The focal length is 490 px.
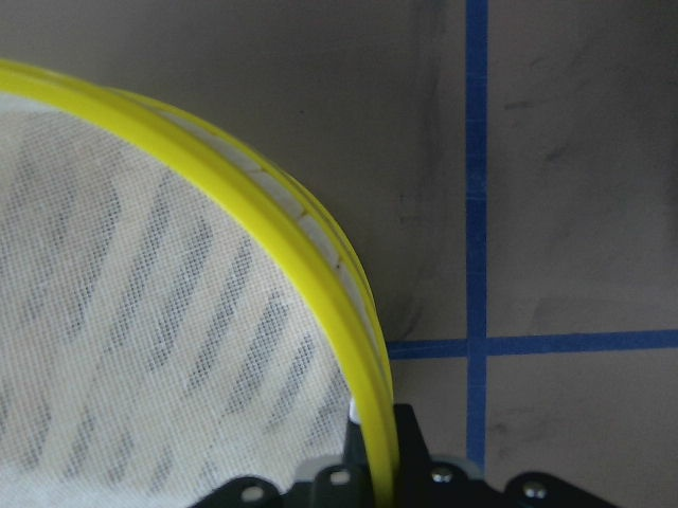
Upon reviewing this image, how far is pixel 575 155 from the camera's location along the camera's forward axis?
234 millimetres

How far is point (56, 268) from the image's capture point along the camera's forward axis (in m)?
0.145

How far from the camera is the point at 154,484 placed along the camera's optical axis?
15.7cm

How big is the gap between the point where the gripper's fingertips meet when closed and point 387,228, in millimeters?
109

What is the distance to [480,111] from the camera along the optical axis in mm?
231

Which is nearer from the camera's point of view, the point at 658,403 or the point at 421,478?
the point at 421,478

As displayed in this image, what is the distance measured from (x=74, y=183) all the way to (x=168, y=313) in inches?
1.81

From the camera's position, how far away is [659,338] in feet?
0.823

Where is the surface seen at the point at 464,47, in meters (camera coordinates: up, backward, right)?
(0.094, -0.225, 0.055)

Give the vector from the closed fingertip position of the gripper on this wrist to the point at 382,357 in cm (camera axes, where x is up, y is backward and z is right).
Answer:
(2.5, -0.1, 0.2)

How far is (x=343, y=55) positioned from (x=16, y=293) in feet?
0.537

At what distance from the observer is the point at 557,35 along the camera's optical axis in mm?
224

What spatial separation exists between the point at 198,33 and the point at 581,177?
0.193 metres

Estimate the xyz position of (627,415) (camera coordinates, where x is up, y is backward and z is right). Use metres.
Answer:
(-0.088, -0.260, 0.150)

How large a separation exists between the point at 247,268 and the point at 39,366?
0.072 m

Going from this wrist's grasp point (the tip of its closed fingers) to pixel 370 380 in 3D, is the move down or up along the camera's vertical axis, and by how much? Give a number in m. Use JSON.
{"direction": "up", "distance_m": 0.029}

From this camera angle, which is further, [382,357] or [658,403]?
[658,403]

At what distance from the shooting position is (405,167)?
23.6cm

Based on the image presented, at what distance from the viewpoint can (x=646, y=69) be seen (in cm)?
22.6

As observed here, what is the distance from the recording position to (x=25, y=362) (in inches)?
5.87

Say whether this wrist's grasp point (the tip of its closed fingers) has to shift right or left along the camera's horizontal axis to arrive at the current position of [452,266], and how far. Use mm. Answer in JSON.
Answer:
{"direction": "right", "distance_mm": 43}

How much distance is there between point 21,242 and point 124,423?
6.3 cm

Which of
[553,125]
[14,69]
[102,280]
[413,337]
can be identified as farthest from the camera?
[413,337]

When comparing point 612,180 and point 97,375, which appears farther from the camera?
point 612,180

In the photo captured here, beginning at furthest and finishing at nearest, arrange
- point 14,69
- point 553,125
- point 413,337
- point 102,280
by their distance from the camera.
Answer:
1. point 413,337
2. point 553,125
3. point 102,280
4. point 14,69

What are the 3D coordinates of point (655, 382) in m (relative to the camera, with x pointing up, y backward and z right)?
(-0.069, -0.256, 0.163)
